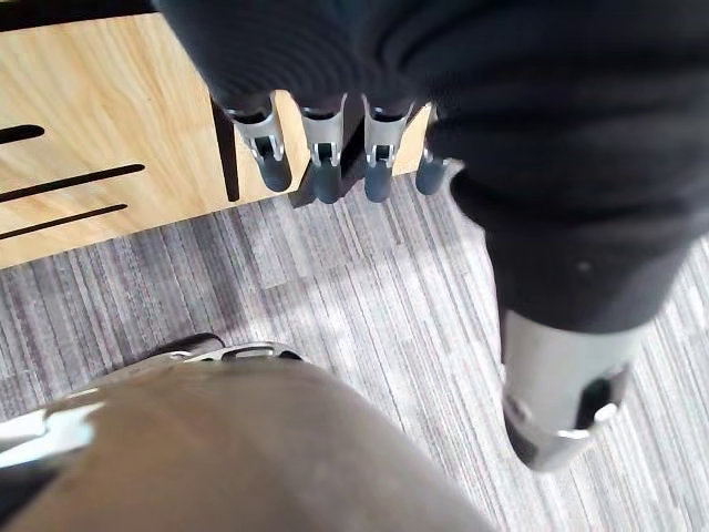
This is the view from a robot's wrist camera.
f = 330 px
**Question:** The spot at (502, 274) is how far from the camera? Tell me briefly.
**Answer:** Approximately 6.6 centimeters.

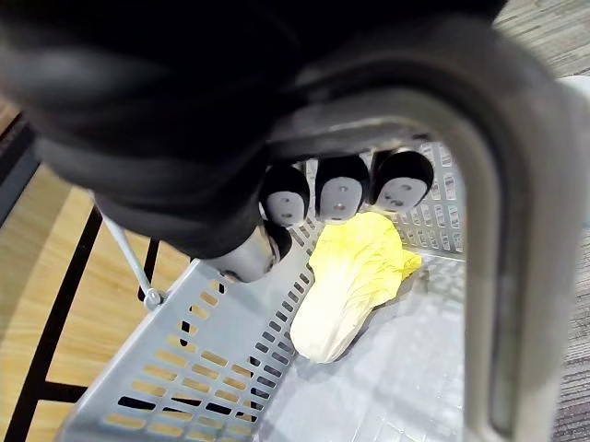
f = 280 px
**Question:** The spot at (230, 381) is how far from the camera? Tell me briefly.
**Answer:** Approximately 23.4 centimeters.

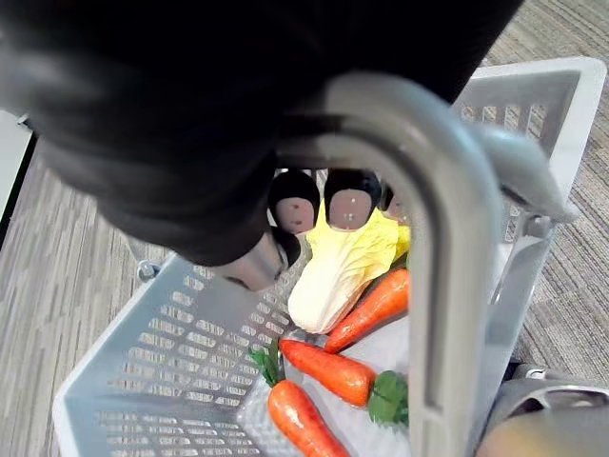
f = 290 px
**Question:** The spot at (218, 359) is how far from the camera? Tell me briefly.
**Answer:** Approximately 29.6 centimeters.

